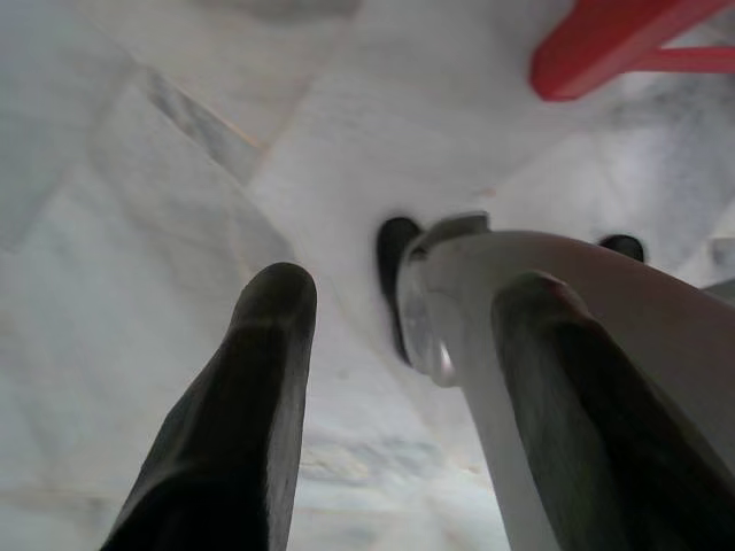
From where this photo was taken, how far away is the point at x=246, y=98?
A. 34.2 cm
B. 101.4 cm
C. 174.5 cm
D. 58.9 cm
D
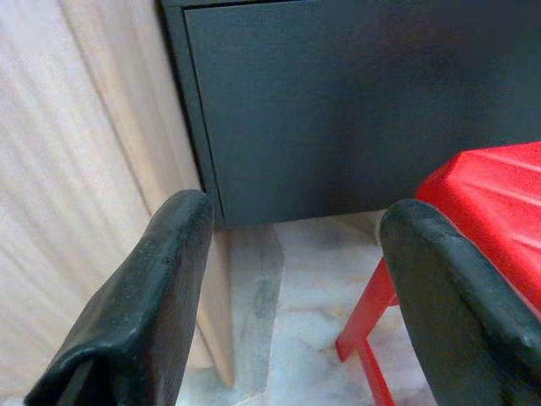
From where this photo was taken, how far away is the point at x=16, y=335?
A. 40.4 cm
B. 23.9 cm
A
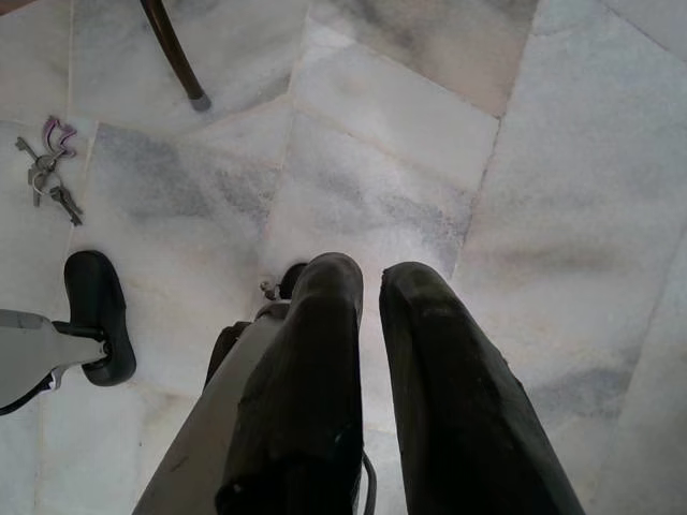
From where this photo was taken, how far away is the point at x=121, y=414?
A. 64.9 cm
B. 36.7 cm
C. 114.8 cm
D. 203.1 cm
A
